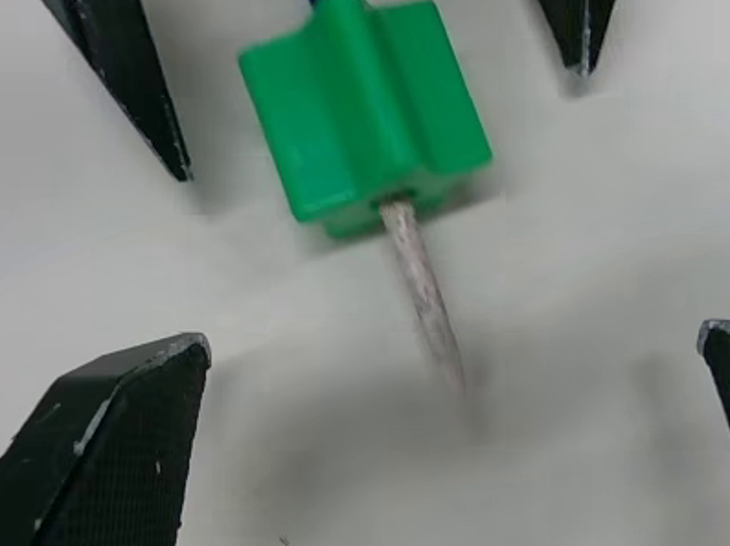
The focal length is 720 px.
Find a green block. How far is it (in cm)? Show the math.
Position in the image: (361, 96)
Edges: (270, 142), (460, 70)
Apparent size = sqrt((460 - 270)**2 + (142 - 70)**2) = 203 px
Real size ~ 3.3 cm
Depth = focal length * real size / apparent size = 720 * 3.3 / 203 = 11.7 cm
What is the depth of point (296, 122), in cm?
11.3
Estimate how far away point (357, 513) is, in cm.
11.8
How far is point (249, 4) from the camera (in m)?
0.14
